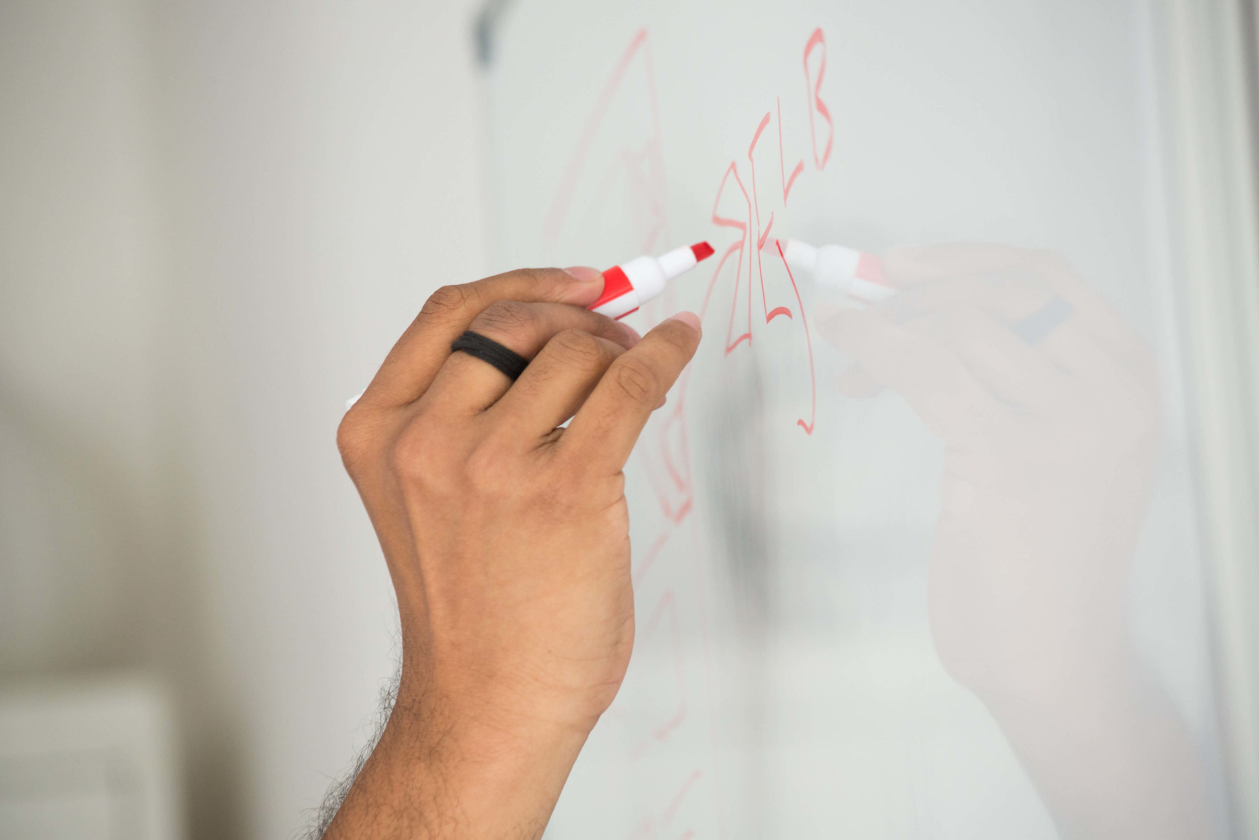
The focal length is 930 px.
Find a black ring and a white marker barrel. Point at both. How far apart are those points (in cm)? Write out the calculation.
Black ring: pixel (491, 353), depth: about 26.6 cm
White marker barrel: pixel (645, 280), depth: about 28.1 cm
Gap across the image: about 5.0 cm
Depth gap = 28.1 - 26.6 = 1.5 cm
Total distance = sqrt(gap across the image^2 + depth gap^2) = sqrt(5.0^2 + 1.5^2) = 5.2 cm
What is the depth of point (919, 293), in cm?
22.2
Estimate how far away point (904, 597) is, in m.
0.229
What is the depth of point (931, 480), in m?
0.220
